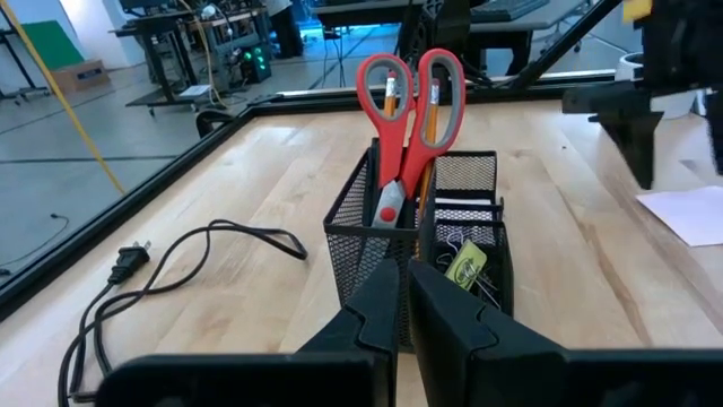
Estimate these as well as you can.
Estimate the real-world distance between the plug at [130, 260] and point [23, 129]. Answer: Approx. 537.3 centimetres.
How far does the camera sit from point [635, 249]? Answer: Approx. 30.0 centimetres.
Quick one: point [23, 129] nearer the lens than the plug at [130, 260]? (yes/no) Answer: No.
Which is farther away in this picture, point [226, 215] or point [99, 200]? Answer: Point [99, 200].
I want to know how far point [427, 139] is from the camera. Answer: Approx. 24.5 centimetres.
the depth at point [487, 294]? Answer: Approx. 26.5 centimetres.
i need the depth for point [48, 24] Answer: Approx. 459.6 centimetres.
